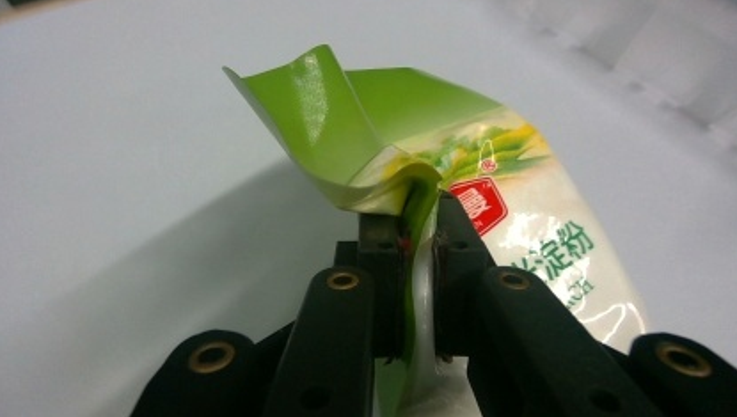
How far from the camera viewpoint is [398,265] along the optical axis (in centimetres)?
8.0

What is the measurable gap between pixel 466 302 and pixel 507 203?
0.043m

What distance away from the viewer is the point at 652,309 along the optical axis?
18.4 cm

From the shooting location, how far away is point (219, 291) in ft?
0.520

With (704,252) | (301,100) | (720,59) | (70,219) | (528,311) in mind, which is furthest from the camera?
(720,59)

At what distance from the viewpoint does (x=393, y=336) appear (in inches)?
3.16

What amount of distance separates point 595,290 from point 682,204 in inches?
6.52

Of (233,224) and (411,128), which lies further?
(233,224)

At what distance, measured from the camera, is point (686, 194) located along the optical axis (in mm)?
227

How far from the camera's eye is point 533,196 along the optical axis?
11.6 cm

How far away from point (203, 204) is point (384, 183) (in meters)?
0.120

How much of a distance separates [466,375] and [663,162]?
0.236 m

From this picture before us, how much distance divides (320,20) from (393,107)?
0.585ft

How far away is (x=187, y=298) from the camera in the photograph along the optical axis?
155 millimetres

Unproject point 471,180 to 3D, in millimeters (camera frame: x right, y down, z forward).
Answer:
(30, -8, 113)

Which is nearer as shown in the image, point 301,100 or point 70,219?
point 301,100

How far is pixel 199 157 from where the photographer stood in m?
0.192

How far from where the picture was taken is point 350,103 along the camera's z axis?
0.105 m

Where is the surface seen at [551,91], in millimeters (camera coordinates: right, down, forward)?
(124, -79, 260)

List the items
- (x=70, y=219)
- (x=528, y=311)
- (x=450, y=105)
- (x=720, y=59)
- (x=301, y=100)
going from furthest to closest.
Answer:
(x=720, y=59) > (x=70, y=219) > (x=450, y=105) > (x=301, y=100) > (x=528, y=311)

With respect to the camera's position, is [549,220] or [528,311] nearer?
[528,311]

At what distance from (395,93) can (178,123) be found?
0.133 meters

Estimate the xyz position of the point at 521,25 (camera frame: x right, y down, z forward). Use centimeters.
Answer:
(11.9, -14.2, 29.7)
